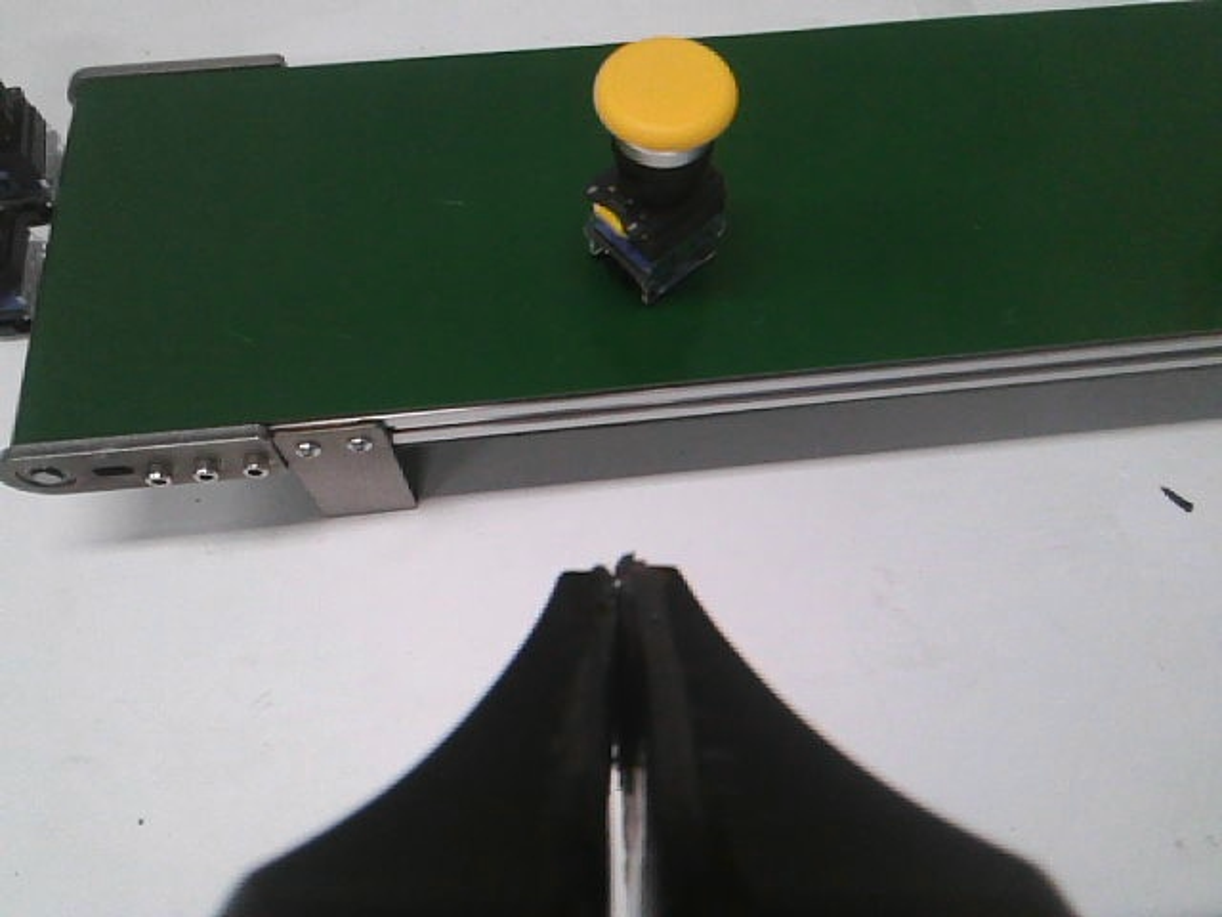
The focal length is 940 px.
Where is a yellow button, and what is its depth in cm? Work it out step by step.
Pixel: (663, 90)
Endpoints: (594, 93), (737, 93)
Size in pixels = 737 - 594 = 143 px
Actual size ≈ 3.9 cm
Depth = focal length × actual size / size in pixels = 940 × 3.9 / 143 = 25.6 cm
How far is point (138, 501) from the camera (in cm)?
35.1
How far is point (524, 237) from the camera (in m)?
0.323
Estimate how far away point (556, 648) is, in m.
0.089
